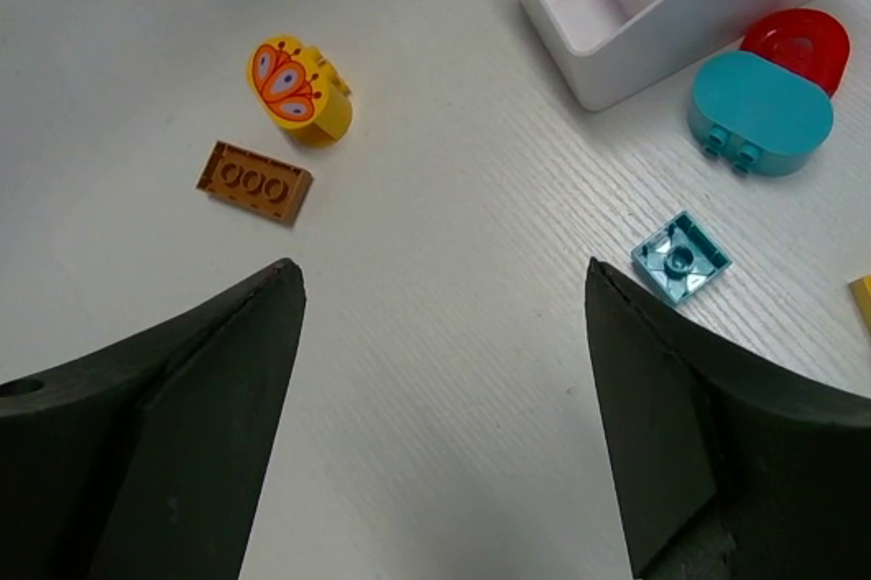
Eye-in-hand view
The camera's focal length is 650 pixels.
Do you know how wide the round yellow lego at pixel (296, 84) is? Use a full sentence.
The round yellow lego at pixel (296, 84) is roughly 1.7 inches across.
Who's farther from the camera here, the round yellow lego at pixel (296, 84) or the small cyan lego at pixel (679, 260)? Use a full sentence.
Comparing the small cyan lego at pixel (679, 260) and the round yellow lego at pixel (296, 84), the more distant object is the round yellow lego.
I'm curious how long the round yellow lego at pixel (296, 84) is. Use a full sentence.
The true length of the round yellow lego at pixel (296, 84), not its pixel size, is 2.7 inches.
